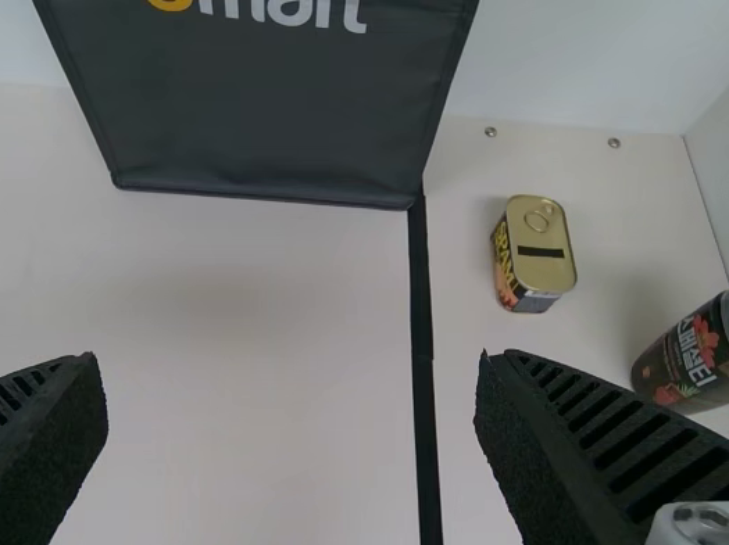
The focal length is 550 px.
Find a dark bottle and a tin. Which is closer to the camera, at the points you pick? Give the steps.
Dark bottle: at (713, 361), depth ~ 38.7 cm
Tin: at (531, 236), depth ~ 48.3 cm
Comparison: 38.7 < 48.3
Closer: dark bottle
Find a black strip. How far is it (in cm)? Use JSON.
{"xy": [420, 278], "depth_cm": 50.9}
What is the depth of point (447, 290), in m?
0.505
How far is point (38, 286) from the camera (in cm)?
47.8
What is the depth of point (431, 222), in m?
0.537
